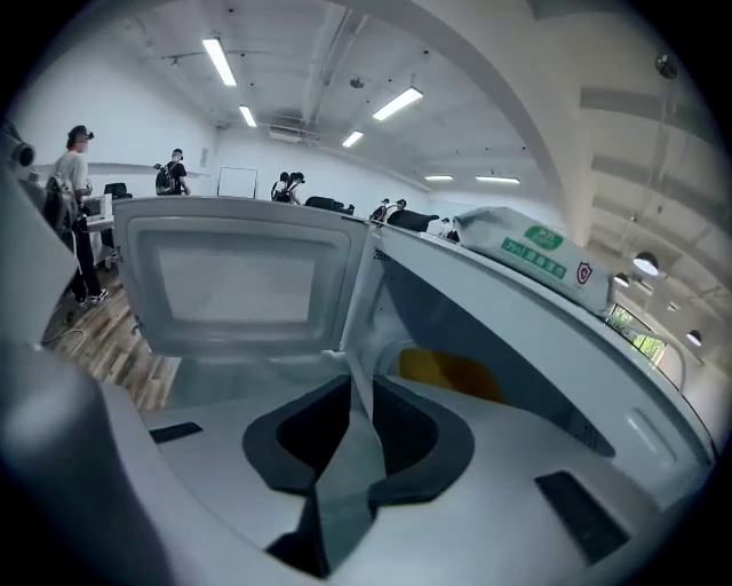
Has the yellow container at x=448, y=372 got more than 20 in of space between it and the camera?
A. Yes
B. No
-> B
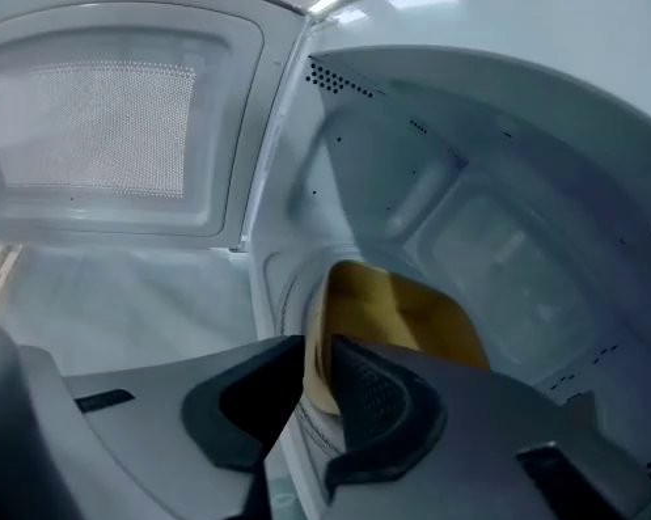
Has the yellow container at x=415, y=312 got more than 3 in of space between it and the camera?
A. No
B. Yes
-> B
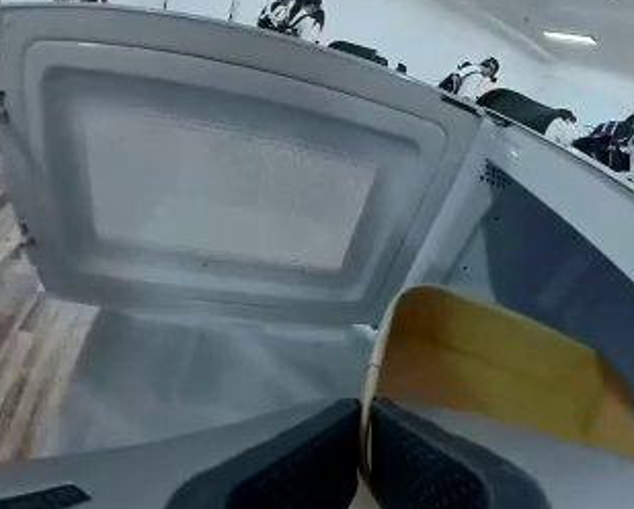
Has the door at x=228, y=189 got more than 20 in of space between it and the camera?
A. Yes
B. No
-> B
